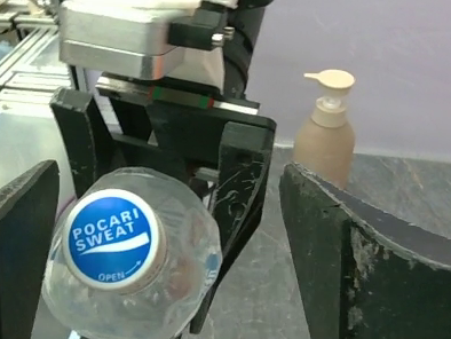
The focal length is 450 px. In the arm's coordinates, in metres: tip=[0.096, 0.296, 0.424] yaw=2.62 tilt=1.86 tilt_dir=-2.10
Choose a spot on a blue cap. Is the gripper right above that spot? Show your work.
Blue cap: pixel (112, 239)
Going straight down, the gripper lands at: (172, 254)
Gap right in the picture ≈ -0.018 m
Gap up in the picture ≈ -0.023 m (measured parallel to the ground, though from here the point appears above the landing spot)
Picture right, in the arm's axes = (cos(yaw), sin(yaw)) = (cos(2.62), sin(2.62)) = (-0.867, 0.498)
Picture up, in the arm's axes = (-sin(yaw), cos(yaw)) = (-0.498, -0.867)
Move = gap right · picture right + gap up · picture up = -0.018 · (-0.867, 0.498) + (-0.023) · (-0.498, -0.867) = (0.027, 0.011) m
Target = tip + move = (0.096, 0.296) + (0.027, 0.011) = (0.123, 0.307) m
Distance to move = √(0.027² + 0.011²) = 0.029 m
Lined up (within 0.02 m)? 0.029 ≥ 0.02, so no
